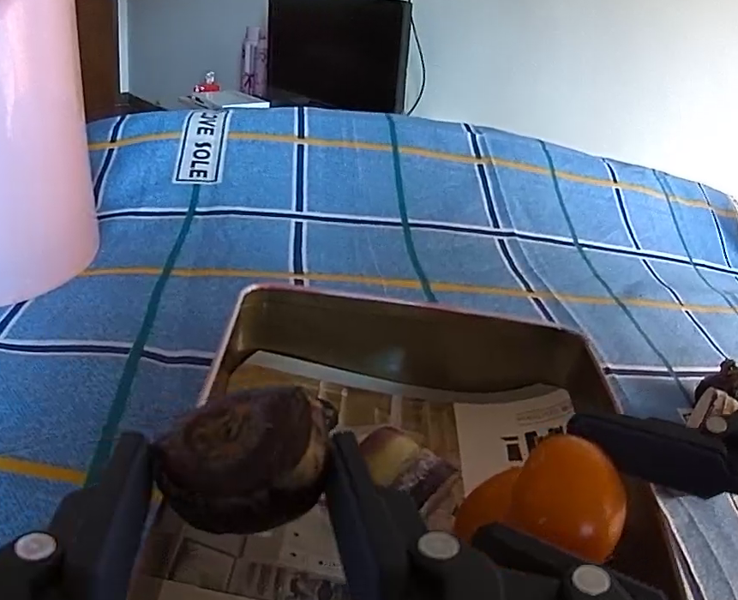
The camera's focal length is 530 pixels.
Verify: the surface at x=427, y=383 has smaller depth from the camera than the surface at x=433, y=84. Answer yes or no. Yes.
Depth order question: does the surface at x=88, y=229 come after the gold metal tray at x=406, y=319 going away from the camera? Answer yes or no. Yes.
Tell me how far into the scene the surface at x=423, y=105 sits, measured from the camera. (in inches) Approximately 68.3 inches.
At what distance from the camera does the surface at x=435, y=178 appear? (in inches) Approximately 16.4 inches.
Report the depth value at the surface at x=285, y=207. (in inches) Approximately 14.6 inches.
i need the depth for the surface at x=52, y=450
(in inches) Approximately 6.4 inches.
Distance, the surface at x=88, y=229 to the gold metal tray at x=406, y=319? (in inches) Approximately 8.1 inches.
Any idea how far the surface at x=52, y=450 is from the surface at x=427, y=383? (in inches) Approximately 6.3 inches.
